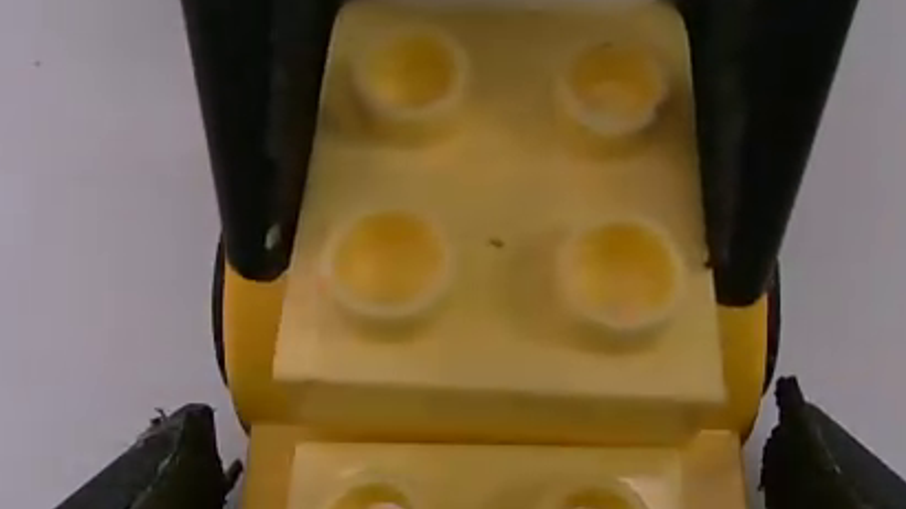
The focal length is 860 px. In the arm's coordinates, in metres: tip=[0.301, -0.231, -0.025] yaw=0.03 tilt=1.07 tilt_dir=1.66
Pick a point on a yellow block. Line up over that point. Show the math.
Yellow block: at (505, 197)
Going straight down, the gripper lands at: (477, 459)
Error right in the picture ≈ 0.006 m
Error up in the picture ≈ 0.011 m
Picture right, in the arm's axes = (cos(yaw), sin(yaw)) = (cos(0.03), sin(0.03)) = (1.000, 0.030)
Picture up, in the arm's axes = (-sin(yaw), cos(yaw)) = (-0.030, 1.000)
Move = error right × picture right + error up × picture up = 0.006 × (1.000, 0.030) + 0.011 × (-0.030, 1.000) = (0.006, 0.011) m
Target = tip + move = (0.301, -0.231) + (0.006, 0.011) = (0.307, -0.220) m
Length of the move = √(0.006² + 0.011²) = 0.013 m
Lined up before moving (within 0.02 m)? 0.013 < 0.02, so yes
